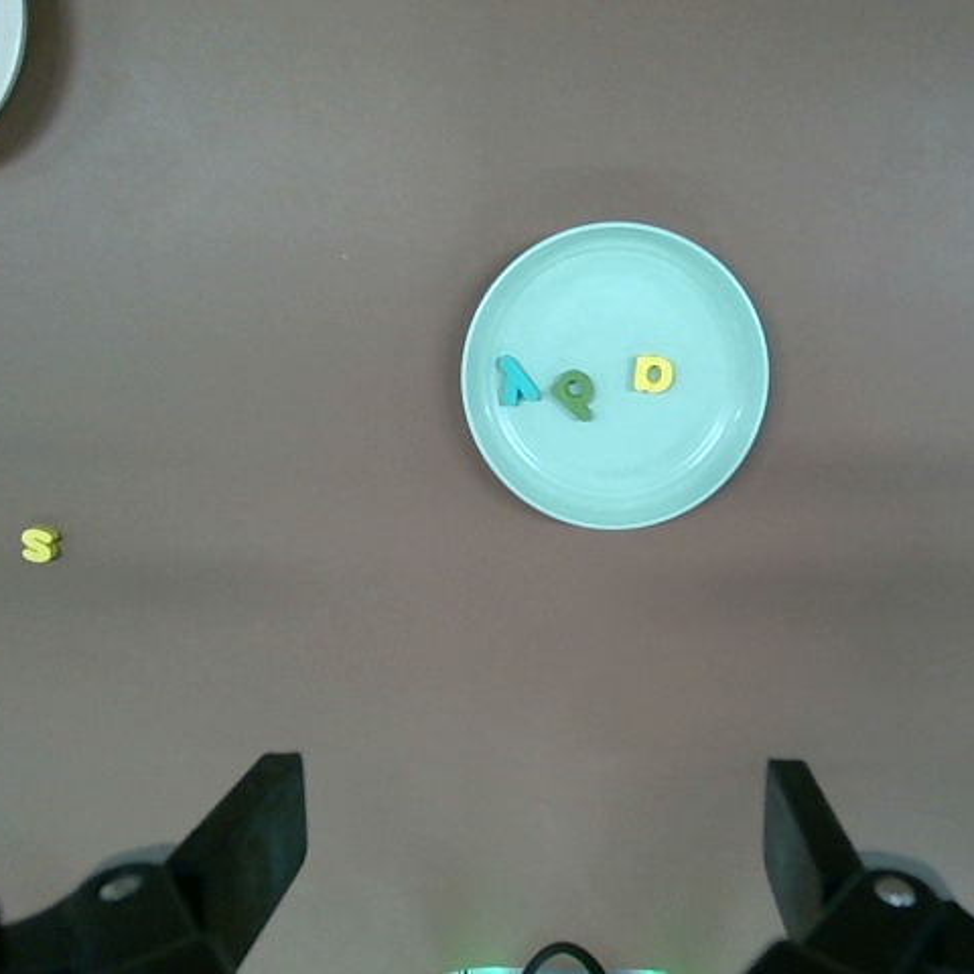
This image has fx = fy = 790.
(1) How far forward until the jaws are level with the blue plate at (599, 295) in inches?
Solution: Depth-wise, along the approach, the blue plate lies in front of the fingers by 14.4 inches.
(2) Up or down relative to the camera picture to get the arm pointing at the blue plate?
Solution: Per the wrist feed, pointing the jaws at the blue plate needs a move up.
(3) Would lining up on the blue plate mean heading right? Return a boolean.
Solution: True
